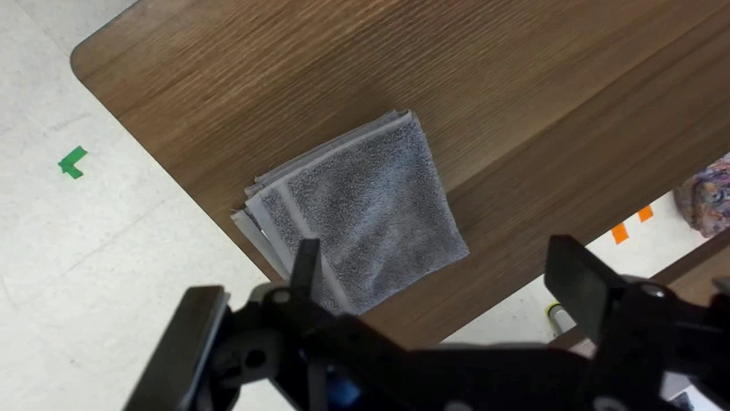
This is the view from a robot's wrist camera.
**Which has the lower depth value, the surface at (122, 149) or the towel at (370, 212)?**
The towel at (370, 212).

**What's nearer the camera in this picture, the surface at (567, 266) or the surface at (178, 236)?**
The surface at (567, 266).

**From where this photo was taken, how far away is the surface at (335, 283)?**
40.6 centimeters.

